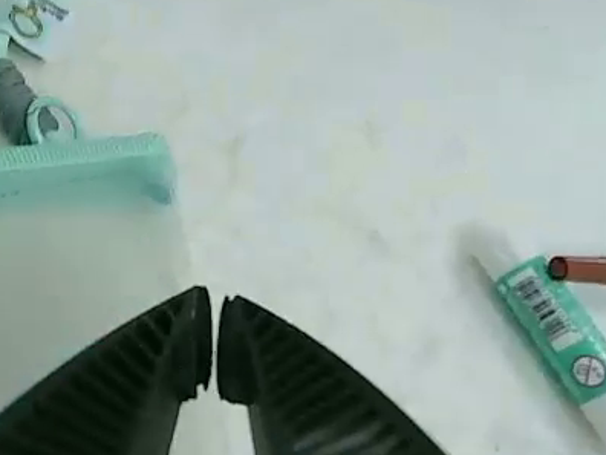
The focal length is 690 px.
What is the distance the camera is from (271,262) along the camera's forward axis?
25.1cm

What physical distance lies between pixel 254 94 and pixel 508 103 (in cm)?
13.1

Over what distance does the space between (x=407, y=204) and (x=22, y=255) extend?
0.499 feet

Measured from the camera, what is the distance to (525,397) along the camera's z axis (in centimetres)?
26.0

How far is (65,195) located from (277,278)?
0.264 feet

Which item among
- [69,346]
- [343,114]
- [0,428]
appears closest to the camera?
[0,428]

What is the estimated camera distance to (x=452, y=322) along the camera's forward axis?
10.47 inches

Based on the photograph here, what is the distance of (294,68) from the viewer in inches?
12.01

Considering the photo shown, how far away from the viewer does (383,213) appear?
0.922ft

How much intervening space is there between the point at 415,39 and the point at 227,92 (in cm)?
11.1

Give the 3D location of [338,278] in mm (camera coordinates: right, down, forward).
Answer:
(13, 19, 258)

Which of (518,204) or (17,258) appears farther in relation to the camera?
(518,204)

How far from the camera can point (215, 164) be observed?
263 millimetres

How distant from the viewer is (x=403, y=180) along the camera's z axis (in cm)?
29.4

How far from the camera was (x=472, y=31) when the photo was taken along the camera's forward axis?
0.363 m

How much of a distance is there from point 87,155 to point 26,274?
0.046m

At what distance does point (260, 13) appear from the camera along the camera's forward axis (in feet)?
1.033

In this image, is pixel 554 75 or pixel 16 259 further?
pixel 554 75

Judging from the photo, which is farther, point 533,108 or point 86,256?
point 533,108

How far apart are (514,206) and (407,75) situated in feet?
0.254

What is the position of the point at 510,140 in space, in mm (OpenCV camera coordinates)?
(96, -41, 329)

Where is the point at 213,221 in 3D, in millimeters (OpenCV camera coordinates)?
(-33, -2, 251)

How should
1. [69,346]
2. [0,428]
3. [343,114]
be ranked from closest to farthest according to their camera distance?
[0,428]
[69,346]
[343,114]
